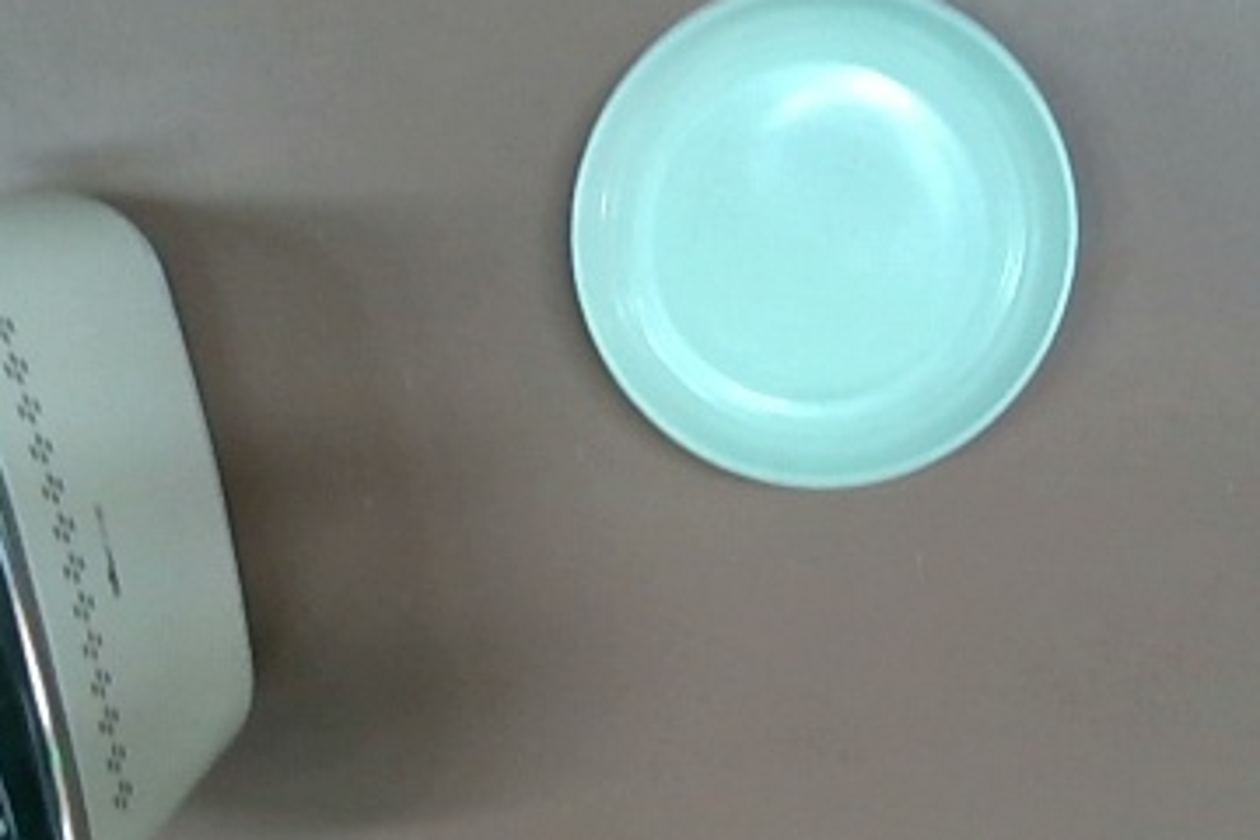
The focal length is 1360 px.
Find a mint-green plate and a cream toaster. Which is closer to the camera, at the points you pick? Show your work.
Mint-green plate: at (827, 232), depth ≈ 55.0 cm
Cream toaster: at (92, 498), depth ≈ 45.2 cm
Comparison: 45.2 < 55.0
Closer to the camera: cream toaster
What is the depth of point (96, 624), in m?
0.443
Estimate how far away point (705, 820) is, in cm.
60.7
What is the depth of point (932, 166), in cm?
54.3
